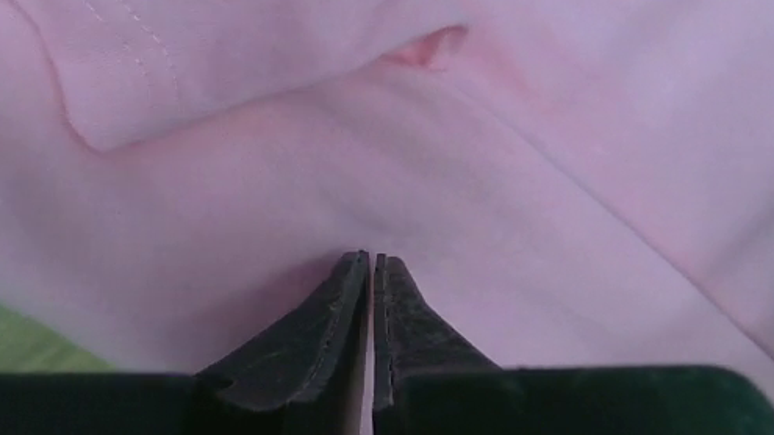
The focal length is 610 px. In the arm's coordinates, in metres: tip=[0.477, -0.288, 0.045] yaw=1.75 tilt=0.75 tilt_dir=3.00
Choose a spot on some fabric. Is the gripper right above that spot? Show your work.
Fabric: pixel (552, 60)
Going straight down, the gripper lands at: (358, 249)
Gap right in the image ≈ 0.054 m
Gap up in the image ≈ 0.049 m
Image right, in the arm's axes = (cos(yaw), sin(yaw)) = (cos(1.75), sin(1.75)) = (-0.178, 0.984)
Image up, in the arm's axes = (-sin(yaw), cos(yaw)) = (-0.984, -0.178)
Move = gap right · image right + gap up · image up = 0.054 · (-0.178, 0.984) + 0.049 · (-0.984, -0.178) = (-0.058, 0.044) m
Goal = tip + move = (0.477, -0.288) + (-0.058, 0.044) = (0.419, -0.244) m
Length of the move = √((-0.058)² + 0.044²) = 0.073 m
Lined up (within 0.02 m)? 0.073 ≥ 0.02, so no
